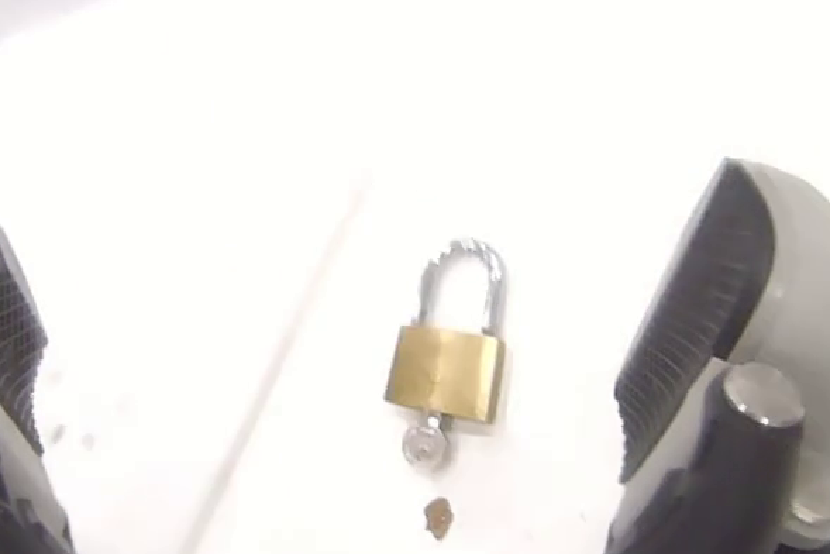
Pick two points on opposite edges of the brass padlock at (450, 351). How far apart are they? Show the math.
Physical span ≈ 9.6 cm
Edges: (427, 467), (473, 239)
Span in pixels = √((473 − 427)² + (467 − 239)²) = 233 px
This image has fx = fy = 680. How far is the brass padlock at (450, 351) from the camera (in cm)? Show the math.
Distance = focal length × physical span / span in pixels = 680 × 9.6 / 233 = 28.0 cm
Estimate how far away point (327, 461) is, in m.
0.286
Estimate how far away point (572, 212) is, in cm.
28.4
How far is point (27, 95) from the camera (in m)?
0.527
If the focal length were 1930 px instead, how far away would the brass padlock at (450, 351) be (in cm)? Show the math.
Distance = focal length × physical span / span in pixels = 1930 × 9.6 / 233 = 79.5 cm
